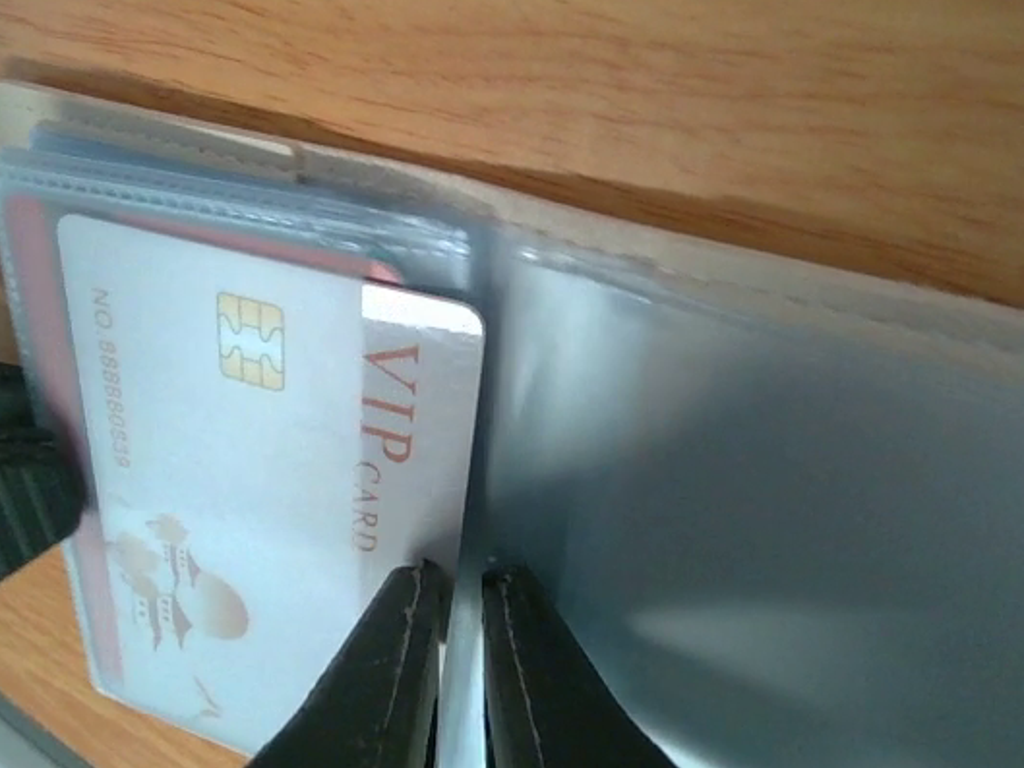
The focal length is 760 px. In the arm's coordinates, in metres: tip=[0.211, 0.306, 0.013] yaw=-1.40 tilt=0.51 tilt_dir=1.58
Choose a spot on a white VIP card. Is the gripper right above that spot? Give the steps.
White VIP card: pixel (279, 411)
Going straight down, the gripper lands at: (462, 606)
Gap right in the image ≈ -0.020 m
Gap up in the image ≈ 0.026 m
Image right, in the arm's axes = (cos(yaw), sin(yaw)) = (cos(-1.40), sin(-1.40)) = (0.170, -0.985)
Image up, in the arm's axes = (-sin(yaw), cos(yaw)) = (0.985, 0.170)
Move = gap right · image right + gap up · image up = -0.020 · (0.170, -0.985) + 0.026 · (0.985, 0.170) = (0.022, 0.024) m
Goal = tip + move = (0.211, 0.306) + (0.022, 0.024) = (0.233, 0.330) m
Distance to move = √(0.022² + 0.024²) = 0.033 m
Lined up (within 0.02 m)? 0.033 ≥ 0.02, so no
